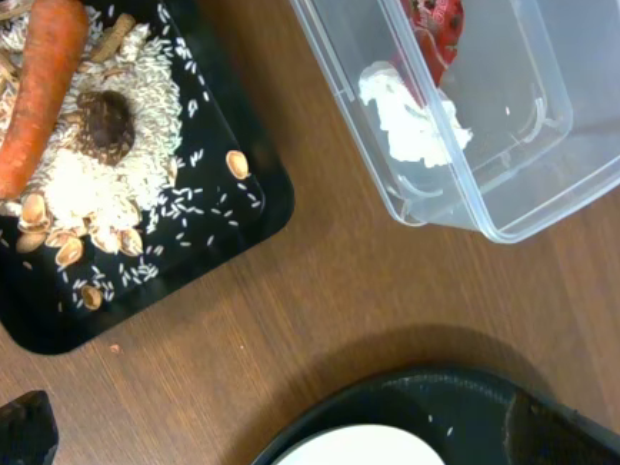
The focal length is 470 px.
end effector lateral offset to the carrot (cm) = left by 13
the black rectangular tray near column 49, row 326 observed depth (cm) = 29
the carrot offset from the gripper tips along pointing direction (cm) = 22
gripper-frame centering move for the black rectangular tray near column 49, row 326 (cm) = left by 15, then down by 10
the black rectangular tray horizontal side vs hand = left
